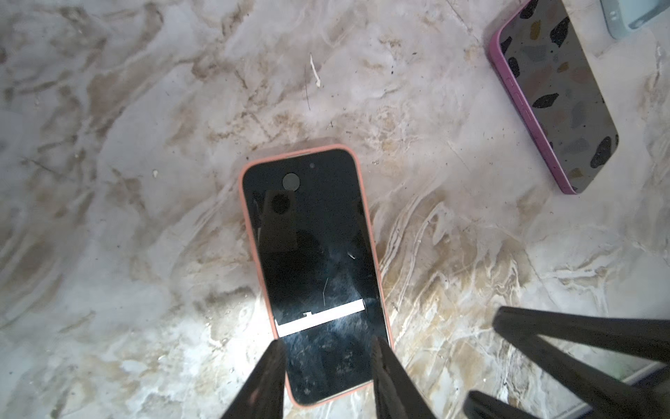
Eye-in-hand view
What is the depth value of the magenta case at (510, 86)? 181 mm
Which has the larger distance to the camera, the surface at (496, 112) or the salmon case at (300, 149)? The surface at (496, 112)
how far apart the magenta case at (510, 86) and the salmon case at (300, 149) 169 mm
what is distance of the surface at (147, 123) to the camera 130 mm
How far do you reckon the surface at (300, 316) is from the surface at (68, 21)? 191 mm
